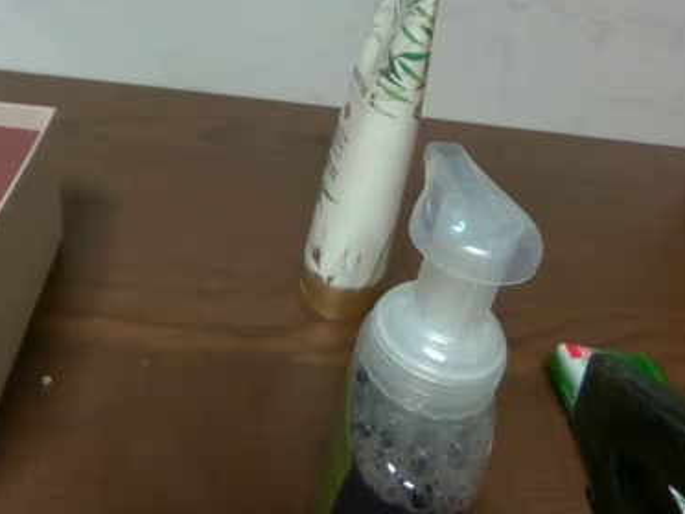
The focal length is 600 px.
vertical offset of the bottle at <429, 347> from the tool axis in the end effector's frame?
For the arm to point straight at the bottle at <429, 347>, its up/down shift in the gripper's own frame is 4.0 centimeters down.
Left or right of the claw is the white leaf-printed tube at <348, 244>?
From the hand's current position, the white leaf-printed tube is to the right.
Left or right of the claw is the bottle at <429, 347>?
From the hand's current position, the bottle at <429, 347> is to the right.
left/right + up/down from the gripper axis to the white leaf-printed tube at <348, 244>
In gripper coordinates, pointing the fingers straight at the white leaf-printed tube at <348, 244> calls for a shift of 3.6 centimeters right and 9.6 centimeters down.
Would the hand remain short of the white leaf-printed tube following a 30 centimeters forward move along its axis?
No
